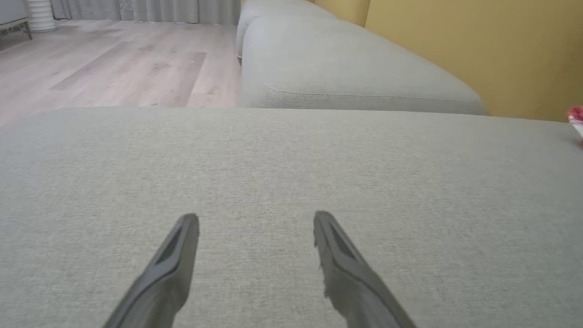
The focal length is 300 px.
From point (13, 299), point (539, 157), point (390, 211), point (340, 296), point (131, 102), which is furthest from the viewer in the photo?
point (131, 102)

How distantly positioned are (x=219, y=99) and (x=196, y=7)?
8.034ft

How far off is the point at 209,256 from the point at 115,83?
5.584ft

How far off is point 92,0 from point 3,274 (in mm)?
4041

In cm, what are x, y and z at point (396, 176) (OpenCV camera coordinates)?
(10.2, 1.3, 30.7)

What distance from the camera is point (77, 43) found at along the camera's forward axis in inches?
89.27

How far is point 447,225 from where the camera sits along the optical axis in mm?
257

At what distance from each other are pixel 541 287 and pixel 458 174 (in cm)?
13.0

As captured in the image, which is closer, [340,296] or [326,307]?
[340,296]

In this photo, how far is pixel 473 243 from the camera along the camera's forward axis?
242 mm

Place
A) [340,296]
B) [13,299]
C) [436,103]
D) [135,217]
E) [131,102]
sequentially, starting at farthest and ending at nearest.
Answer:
[131,102]
[436,103]
[135,217]
[13,299]
[340,296]

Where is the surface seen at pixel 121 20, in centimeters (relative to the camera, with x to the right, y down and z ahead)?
(-191.8, -163.8, 327.7)

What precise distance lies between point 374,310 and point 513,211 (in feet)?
0.922

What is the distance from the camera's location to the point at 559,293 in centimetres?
21.6

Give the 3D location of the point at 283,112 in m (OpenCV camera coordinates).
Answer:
(-0.012, -0.074, 0.443)

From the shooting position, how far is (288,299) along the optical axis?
0.600 ft

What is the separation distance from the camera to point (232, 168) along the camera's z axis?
292 millimetres

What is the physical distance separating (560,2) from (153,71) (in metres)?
1.807

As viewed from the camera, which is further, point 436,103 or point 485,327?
point 436,103

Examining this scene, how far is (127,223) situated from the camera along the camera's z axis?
0.215 metres

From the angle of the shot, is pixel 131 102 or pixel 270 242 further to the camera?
pixel 131 102

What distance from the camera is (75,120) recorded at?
370 mm

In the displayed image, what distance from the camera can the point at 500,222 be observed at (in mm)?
267
